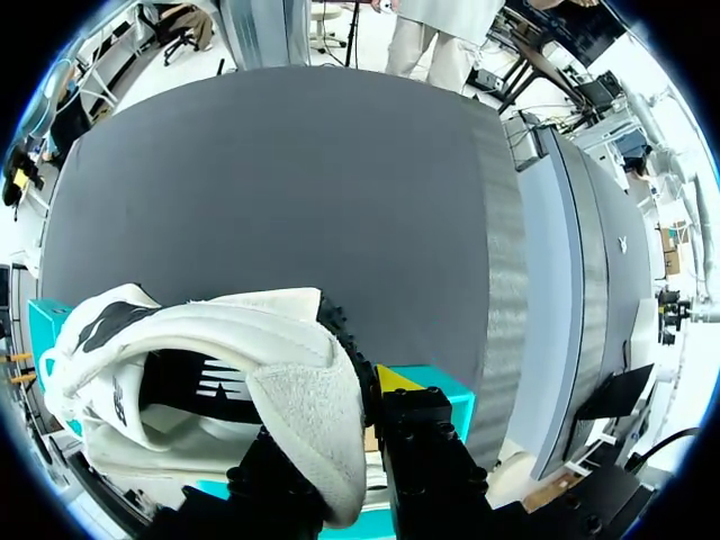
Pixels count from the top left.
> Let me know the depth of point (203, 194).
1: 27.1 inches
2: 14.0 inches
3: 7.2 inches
2
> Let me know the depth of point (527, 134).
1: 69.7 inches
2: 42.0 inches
2
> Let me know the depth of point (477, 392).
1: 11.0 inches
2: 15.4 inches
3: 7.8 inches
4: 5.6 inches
2
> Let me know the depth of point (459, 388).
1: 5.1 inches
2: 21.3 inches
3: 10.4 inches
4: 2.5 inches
3
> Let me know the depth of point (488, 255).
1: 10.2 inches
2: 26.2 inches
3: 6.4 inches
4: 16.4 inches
4
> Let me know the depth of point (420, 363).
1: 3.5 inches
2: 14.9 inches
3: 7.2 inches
2
